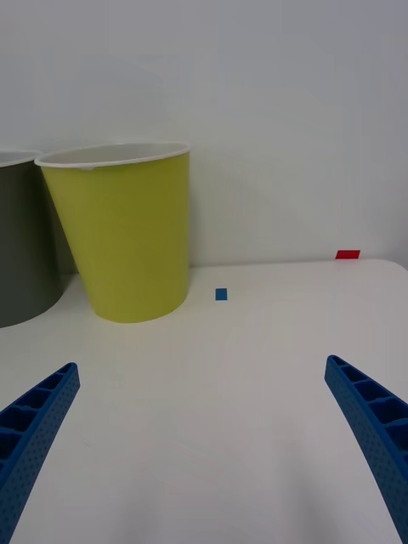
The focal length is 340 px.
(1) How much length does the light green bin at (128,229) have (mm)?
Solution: It's 281mm long.
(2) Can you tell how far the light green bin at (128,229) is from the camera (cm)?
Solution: The camera is 41.1cm from the light green bin at (128,229).
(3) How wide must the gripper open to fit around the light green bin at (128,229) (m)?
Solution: It measures about 0.171m.
